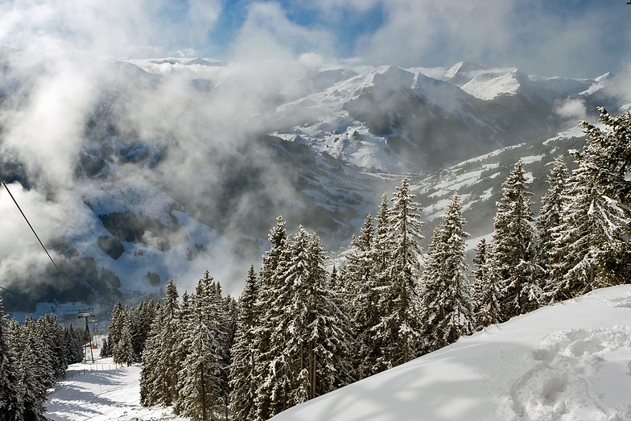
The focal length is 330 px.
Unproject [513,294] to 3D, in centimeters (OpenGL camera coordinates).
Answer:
(1331, -561, -2212)

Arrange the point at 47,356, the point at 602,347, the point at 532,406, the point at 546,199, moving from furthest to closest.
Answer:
the point at 47,356 → the point at 546,199 → the point at 602,347 → the point at 532,406

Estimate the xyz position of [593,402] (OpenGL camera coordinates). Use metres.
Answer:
(2.81, -1.95, -3.34)

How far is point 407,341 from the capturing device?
65.6ft

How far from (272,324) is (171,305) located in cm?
2184

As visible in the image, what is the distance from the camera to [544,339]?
471 cm

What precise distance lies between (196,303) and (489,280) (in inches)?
959

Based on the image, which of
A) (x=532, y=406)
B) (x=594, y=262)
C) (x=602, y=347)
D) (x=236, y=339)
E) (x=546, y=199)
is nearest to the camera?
(x=532, y=406)

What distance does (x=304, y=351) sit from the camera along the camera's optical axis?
68.2 feet

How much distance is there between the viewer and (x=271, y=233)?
23.3 m

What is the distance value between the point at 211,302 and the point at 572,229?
32.5 metres

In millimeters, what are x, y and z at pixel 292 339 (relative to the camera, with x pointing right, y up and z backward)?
(-1391, -7808, -20000)

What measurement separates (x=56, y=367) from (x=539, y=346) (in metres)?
96.3

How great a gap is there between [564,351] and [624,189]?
32.8 feet

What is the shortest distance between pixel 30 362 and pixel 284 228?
4896 centimetres

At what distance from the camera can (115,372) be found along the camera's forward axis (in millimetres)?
75438

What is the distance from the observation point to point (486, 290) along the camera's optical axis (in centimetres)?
2305

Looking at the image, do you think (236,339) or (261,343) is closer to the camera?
(261,343)

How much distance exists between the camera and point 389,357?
21562mm

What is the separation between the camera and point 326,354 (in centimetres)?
2019

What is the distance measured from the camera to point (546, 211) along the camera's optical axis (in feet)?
81.3

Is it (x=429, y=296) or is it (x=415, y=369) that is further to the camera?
(x=429, y=296)

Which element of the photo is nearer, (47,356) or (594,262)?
(594,262)
